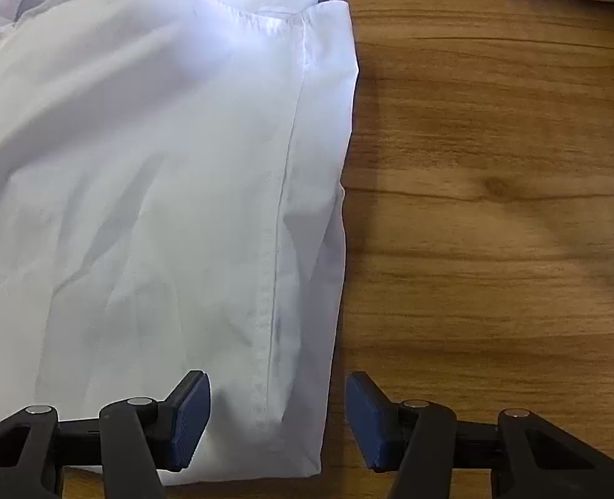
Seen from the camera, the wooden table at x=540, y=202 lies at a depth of 22 cm.
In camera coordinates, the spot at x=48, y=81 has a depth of 23 cm.
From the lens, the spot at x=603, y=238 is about 20 cm away.
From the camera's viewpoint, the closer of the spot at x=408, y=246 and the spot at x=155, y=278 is the spot at x=155, y=278.
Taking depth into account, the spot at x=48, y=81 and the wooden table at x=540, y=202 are 28 cm apart.
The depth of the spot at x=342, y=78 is 19 cm.
